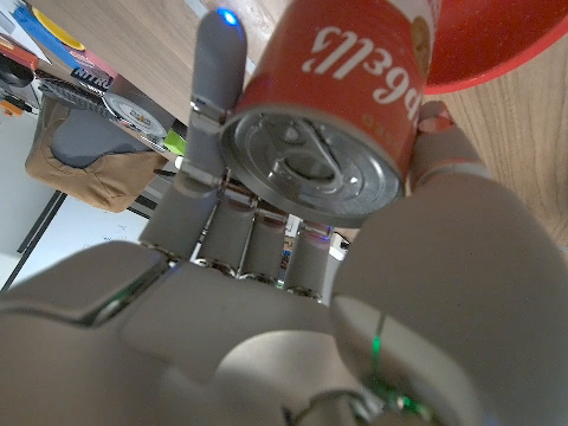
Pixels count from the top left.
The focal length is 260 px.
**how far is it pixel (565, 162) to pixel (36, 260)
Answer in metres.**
2.093 m.

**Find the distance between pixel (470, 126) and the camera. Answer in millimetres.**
261 mm.

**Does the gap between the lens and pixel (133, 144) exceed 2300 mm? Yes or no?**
No.

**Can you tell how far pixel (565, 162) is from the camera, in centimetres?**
25.0 cm.

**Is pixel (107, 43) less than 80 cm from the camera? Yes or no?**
Yes.

